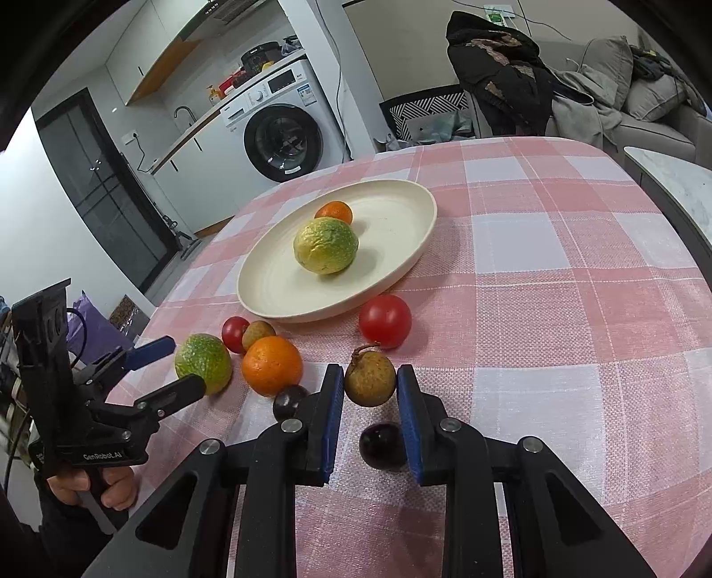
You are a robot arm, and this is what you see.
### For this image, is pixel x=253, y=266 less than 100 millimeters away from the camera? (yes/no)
No

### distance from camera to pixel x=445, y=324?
6.3 inches

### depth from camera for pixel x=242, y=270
9.6 inches

